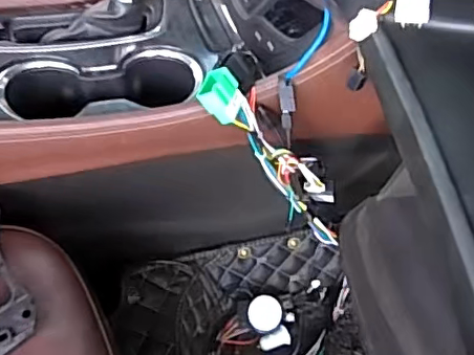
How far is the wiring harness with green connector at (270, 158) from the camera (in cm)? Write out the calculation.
Edge pixels: (205, 75), (338, 245)
Real span ~ 22.6 cm
Span in the image = sqrt((338 - 205)**2 + (245 - 75)**2) = 216 px
Focal length ~ 590 px
Distance = focal length * real span / span in the image = 590 * 22.6 / 216 = 61.7 cm
